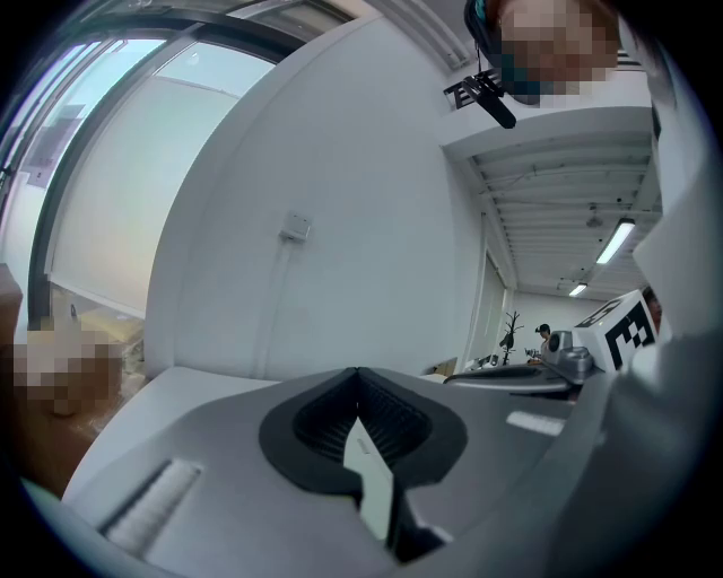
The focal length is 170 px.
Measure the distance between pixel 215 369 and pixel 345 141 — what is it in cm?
97.9

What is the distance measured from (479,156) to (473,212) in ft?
2.397

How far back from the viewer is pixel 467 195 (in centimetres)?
162.4

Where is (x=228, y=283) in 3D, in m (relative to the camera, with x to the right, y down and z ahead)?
(-0.376, -0.003, 0.422)

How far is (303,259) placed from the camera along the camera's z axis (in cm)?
55.1

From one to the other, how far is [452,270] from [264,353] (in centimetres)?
138.5

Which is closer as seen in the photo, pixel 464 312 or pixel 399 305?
pixel 399 305

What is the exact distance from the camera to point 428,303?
106.0 centimetres

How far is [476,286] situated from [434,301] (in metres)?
1.225

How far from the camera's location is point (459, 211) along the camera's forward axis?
1.423 m

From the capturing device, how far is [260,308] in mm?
478

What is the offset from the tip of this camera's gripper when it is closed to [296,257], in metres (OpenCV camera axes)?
(-0.214, -0.142, 0.427)

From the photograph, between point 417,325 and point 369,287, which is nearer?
point 369,287

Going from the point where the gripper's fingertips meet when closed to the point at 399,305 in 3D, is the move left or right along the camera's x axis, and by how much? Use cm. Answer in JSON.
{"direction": "right", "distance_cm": 19.8}

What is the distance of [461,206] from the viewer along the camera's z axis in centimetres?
146.6

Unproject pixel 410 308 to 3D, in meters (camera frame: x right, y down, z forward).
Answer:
(0.288, 0.134, 0.925)

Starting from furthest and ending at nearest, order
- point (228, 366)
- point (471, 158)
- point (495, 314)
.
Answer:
1. point (495, 314)
2. point (471, 158)
3. point (228, 366)

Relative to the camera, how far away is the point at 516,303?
174.40 inches

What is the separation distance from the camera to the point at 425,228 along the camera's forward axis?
3.276 feet

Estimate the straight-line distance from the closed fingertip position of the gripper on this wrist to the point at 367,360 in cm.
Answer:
69.7

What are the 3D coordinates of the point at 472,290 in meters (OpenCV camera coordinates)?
(1.323, 0.067, 1.771)

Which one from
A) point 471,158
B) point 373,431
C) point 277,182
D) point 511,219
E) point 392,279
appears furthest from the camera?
point 511,219

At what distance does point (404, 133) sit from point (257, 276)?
120.3 centimetres

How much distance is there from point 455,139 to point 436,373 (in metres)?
2.072

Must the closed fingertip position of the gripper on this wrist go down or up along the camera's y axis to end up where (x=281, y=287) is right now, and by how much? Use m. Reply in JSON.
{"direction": "up", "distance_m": 0.046}

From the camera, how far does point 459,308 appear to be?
1.463 meters

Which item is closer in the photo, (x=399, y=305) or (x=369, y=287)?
(x=369, y=287)
